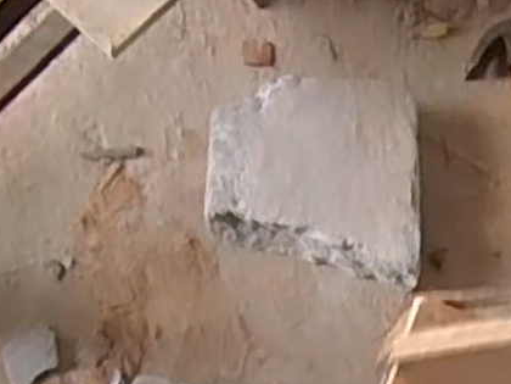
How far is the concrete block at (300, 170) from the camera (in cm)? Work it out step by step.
Endpoints: (205, 183), (420, 183)
Actual size ≈ 21.0 cm
Size in pixels = 420 − 205 = 215 px
Focal length ≈ 920 px
Depth = focal length × actual size ÷ size in pixels = 920 × 21.0 ÷ 215 = 89.9 cm
